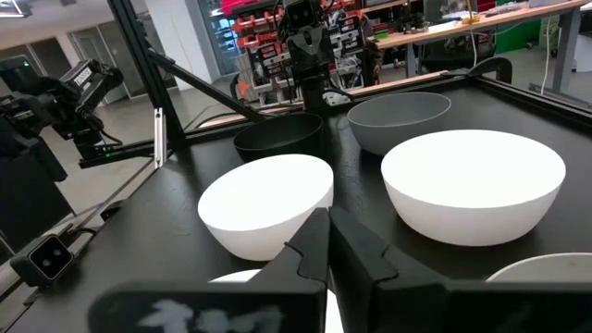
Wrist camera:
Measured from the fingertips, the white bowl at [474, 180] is 30.2 centimeters away.
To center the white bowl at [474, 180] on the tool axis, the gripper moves 19.3 centimeters right and 7.7 centimeters down.
